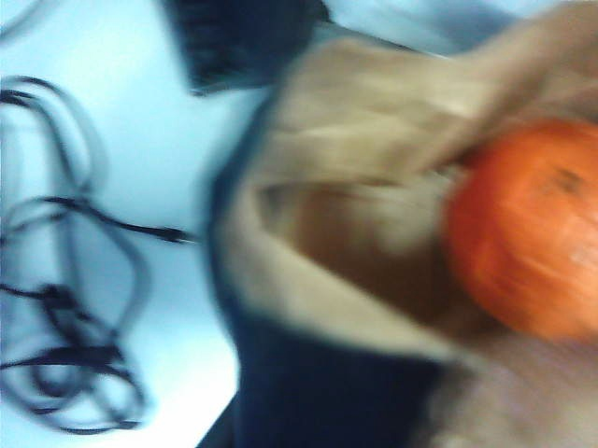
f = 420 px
Give me the depth of the point at (22,57). (Unit: centimeters) Round it. 34
Say the depth of the point at (50,136). (Unit: centimeters) Round it. 34
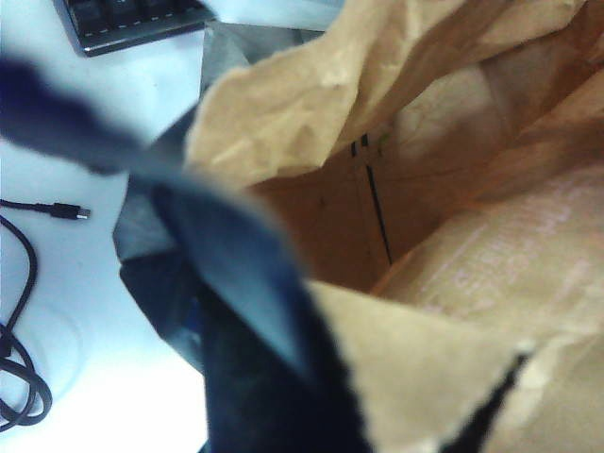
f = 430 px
Give me the depth of the point at (36,254). (Unit: centimeters) Round it. 30
Say the depth of the point at (103,229). (Unit: centimeters) Round it. 31
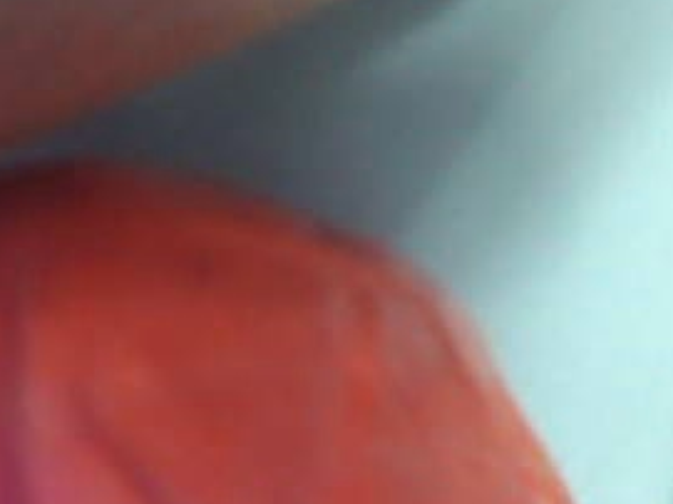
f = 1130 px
Give me the depth of the point at (557,376). (Unit: centimeters) Round it. 11
Say the depth of the point at (497,172). (Unit: centimeters) Round it. 12
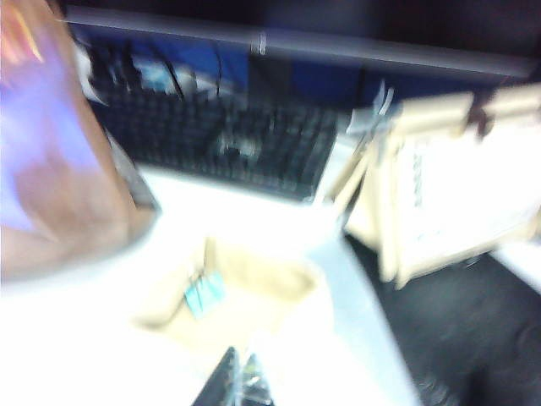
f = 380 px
Give me the depth of the point at (406,51). (Unit: centimeters) Round it. 43
Say the depth of the point at (101,96). (Unit: centimeters) Round it. 56
